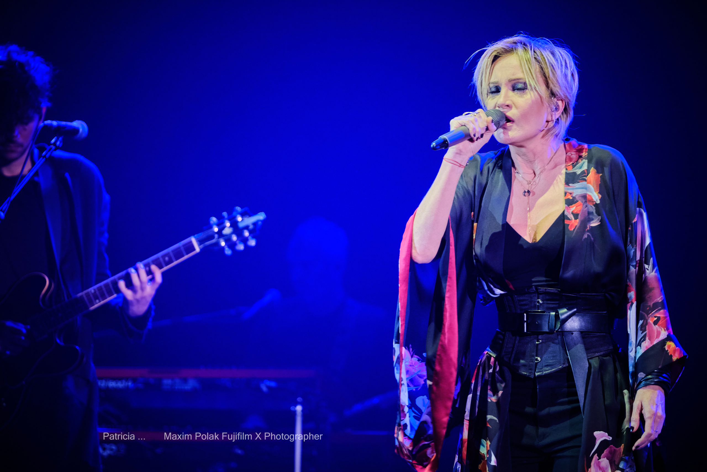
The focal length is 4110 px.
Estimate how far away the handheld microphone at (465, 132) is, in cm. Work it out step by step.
Edge pixels: (430, 145), (505, 115)
True size across the line of sight ≈ 18.0 cm
Size in pixels = √((505 - 430)² + (145 - 115)²) = 81 px
Distance = focal length × true size / size in pixels = 4110 × 18.0 / 81 = 913.3 cm
